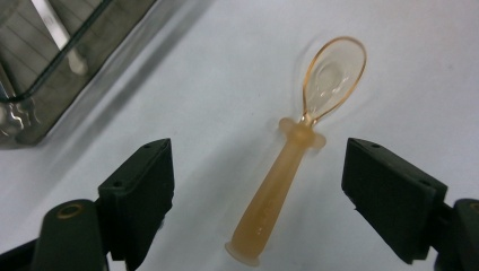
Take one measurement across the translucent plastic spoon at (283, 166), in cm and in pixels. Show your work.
Real size ≈ 14.2 cm
Edge pixels: (235, 258), (352, 39)
Size in pixels = sqrt((352 - 235)^2 + (258 - 39)^2) = 248 px
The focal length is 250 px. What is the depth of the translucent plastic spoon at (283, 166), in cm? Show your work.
Depth = focal length * real size / size in pixels = 250 * 14.2 / 248 = 14.3 cm
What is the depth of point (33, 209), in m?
0.145
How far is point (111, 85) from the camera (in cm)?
14.4
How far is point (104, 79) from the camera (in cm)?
14.4
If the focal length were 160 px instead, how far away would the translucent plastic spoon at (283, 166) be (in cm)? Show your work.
Depth = focal length * real size / size in pixels = 160 * 14.2 / 248 = 9.2 cm
